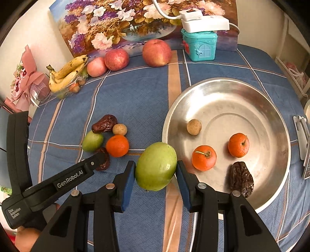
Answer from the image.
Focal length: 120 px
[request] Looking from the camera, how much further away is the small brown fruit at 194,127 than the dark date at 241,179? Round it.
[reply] 5 centimetres
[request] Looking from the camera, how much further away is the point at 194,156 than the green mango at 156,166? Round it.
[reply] 5 centimetres
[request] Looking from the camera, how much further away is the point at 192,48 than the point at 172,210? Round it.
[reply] 8 centimetres
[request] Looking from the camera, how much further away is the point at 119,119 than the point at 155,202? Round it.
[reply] 8 centimetres
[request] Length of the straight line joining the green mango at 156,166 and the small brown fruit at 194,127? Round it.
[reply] 10 centimetres
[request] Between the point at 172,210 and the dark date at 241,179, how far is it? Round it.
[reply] 11 centimetres
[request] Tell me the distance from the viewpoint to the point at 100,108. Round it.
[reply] 27 centimetres
